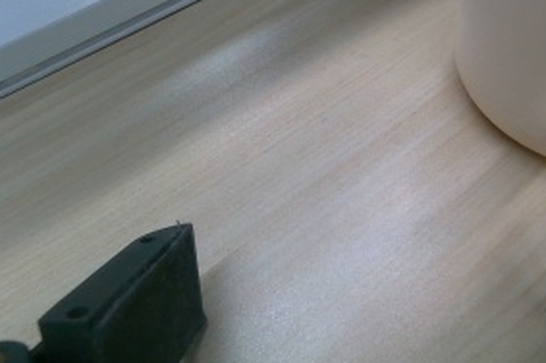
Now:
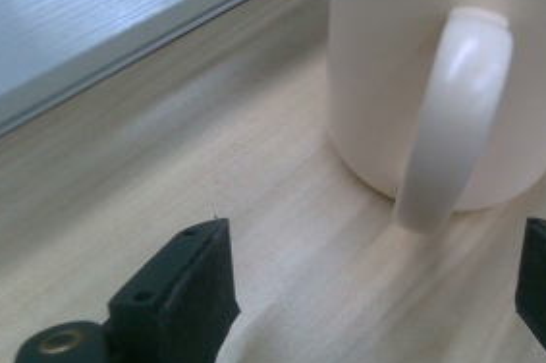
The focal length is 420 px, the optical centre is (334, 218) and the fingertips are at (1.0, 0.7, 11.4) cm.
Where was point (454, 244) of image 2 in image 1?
out of view
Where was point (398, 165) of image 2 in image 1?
out of view
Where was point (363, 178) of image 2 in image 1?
[499, 125]
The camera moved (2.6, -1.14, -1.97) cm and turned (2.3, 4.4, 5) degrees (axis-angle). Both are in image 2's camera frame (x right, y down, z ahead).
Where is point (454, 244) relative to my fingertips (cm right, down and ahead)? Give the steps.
Match in image 1: out of view, so can't triangulate
Estimated depth ≈ 13.8 cm
Right of the camera = (x - centre x) · depth / focal length = (454 - 334) · 13.8 / 420 = 3.9 cm
Down from the camera = (y - centre y) · depth / focal length = (244 - 218) · 13.8 / 420 = 0.9 cm
Offset = (right, down, depth) - fingertips = (3.9, 0.9, 13.8) - (1.0, 0.7, 11.4) = (2.9, 0.2, 2.4) cm
Is that point where the fingertips would close? no
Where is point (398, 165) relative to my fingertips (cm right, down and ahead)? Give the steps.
Match in image 1: out of view, so can't triangulate
Estimated depth ≈ 12.7 cm
Right of the camera = (x - centre x) · depth / focal length = (398 - 334) · 12.7 / 420 = 1.9 cm
Down from the camera = (y - centre y) · depth / focal length = (165 - 218) · 12.7 / 420 = -1.6 cm
Offset = (right, down, depth) - fingertips = (1.9, -1.6, 12.7) - (1.0, 0.7, 11.4) = (0.9, -2.3, 1.3) cm
Is that point where the fingertips would close? no
